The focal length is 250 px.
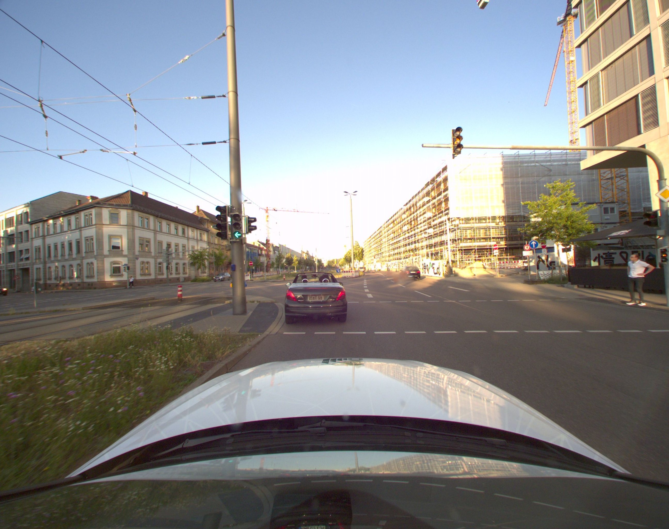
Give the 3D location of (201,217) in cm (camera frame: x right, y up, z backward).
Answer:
(-3546, 1166, -6437)

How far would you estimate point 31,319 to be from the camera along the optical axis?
916cm

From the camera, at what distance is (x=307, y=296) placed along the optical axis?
20.5 feet

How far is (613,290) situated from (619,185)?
41342 mm

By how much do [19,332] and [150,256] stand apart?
4237 centimetres

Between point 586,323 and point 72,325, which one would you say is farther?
point 72,325

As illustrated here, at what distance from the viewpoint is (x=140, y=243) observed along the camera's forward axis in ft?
132

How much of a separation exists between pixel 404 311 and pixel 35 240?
224ft

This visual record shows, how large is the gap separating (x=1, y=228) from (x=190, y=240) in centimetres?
4016

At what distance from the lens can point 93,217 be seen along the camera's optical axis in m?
36.8

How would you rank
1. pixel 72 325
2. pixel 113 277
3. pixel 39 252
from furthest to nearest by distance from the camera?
pixel 39 252, pixel 113 277, pixel 72 325

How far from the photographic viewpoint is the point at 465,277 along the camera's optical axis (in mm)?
28018

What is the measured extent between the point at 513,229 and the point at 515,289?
4163cm

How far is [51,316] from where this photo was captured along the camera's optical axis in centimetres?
976

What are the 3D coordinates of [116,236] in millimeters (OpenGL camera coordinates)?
(-33338, 3936, -37500)

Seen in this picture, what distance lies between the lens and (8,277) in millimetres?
50795

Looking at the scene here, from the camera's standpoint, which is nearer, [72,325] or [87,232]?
[72,325]

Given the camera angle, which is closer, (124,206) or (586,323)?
(586,323)

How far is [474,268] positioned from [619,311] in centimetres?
2675

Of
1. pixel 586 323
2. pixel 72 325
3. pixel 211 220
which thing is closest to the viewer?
pixel 586 323

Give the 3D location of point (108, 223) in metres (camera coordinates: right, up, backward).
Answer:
(-34.17, 5.80, -37.06)

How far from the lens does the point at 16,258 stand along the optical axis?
50228 mm

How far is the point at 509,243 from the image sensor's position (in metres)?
49.0
